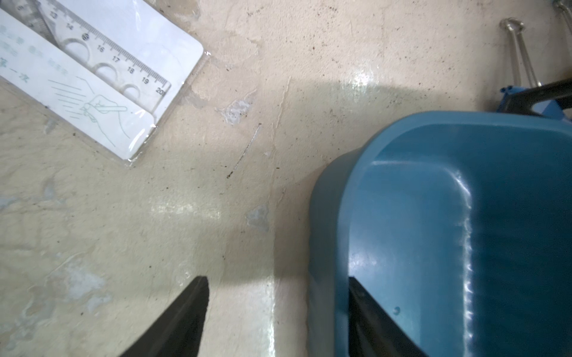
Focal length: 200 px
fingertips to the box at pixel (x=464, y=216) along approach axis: 64 mm.
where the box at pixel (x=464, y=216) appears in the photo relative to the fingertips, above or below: Above.
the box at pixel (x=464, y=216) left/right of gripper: Right.
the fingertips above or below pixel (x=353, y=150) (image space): Below.
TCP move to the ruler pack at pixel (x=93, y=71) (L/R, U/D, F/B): Left: 104 mm, up: 85 mm and forward: 61 mm.
